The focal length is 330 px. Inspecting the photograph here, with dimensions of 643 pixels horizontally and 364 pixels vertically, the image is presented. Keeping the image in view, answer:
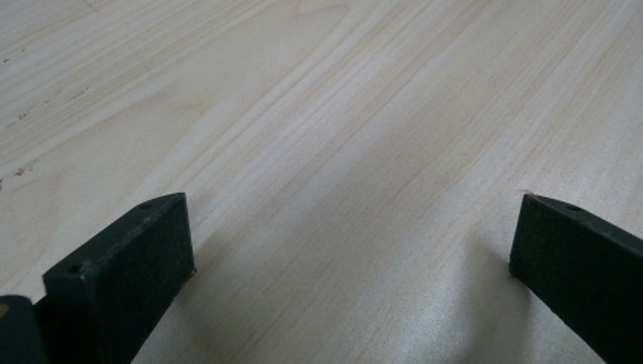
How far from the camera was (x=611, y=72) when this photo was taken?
0.436 ft

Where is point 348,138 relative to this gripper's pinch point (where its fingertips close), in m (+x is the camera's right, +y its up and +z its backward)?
(0.000, 0.023, -0.004)

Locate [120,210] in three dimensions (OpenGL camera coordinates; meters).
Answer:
(-0.065, -0.009, -0.105)

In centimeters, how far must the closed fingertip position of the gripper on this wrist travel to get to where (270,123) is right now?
4.1

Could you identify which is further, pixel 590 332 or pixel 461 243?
pixel 461 243

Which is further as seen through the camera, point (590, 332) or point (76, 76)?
point (76, 76)

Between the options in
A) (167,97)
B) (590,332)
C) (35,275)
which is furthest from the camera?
(167,97)

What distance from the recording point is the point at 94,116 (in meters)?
0.122

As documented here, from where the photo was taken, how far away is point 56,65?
133mm

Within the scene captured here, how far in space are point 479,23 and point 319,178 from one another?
0.346 ft

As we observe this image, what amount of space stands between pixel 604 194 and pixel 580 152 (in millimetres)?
17

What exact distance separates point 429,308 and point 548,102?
0.093 meters

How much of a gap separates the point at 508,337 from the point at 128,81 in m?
0.158

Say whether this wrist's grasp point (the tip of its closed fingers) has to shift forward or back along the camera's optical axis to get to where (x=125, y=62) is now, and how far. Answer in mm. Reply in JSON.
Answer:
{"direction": "forward", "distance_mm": 21}

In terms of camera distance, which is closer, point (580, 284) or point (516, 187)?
point (580, 284)

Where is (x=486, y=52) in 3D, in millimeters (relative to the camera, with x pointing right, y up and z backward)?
(69, 55, -138)

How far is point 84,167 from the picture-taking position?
112mm

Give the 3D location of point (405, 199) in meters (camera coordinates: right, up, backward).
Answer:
(0.027, -0.006, -0.108)

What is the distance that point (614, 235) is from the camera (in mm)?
62

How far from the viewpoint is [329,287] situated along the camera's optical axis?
95 millimetres

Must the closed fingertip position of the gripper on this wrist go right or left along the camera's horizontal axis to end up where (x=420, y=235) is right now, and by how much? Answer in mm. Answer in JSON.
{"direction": "right", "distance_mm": 21}

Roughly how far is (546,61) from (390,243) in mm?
106

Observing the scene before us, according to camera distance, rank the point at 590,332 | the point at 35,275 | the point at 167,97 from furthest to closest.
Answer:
the point at 167,97
the point at 35,275
the point at 590,332

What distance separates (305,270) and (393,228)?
0.030 meters

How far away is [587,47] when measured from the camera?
139mm

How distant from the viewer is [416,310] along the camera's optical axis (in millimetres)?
92

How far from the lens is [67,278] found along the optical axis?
0.168 feet
